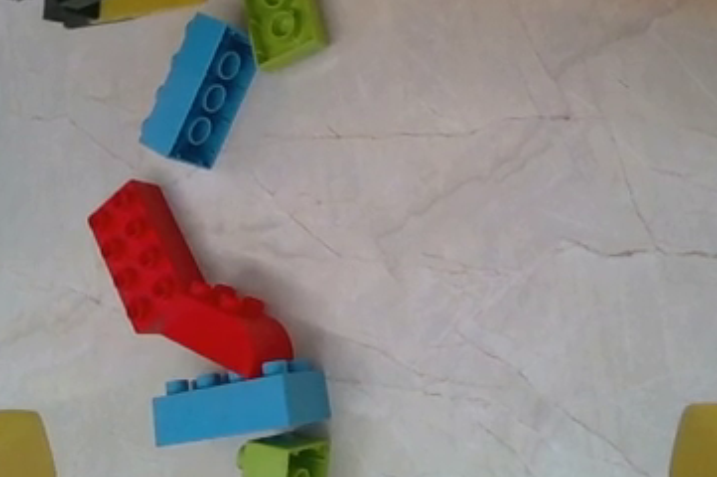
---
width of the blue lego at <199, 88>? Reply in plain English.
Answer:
Close to 36 mm.
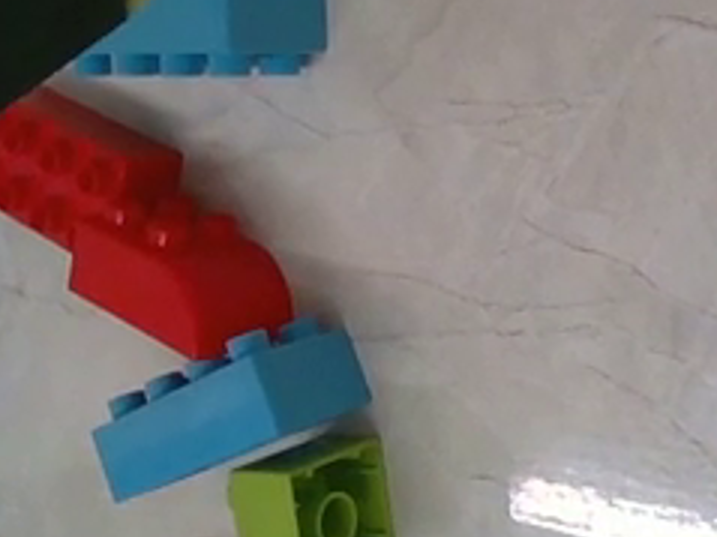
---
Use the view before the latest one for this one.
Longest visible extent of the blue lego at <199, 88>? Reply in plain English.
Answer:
About 63 mm.
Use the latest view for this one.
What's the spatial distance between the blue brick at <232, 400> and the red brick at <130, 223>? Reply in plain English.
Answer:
Roughly 55 mm in a straight line.
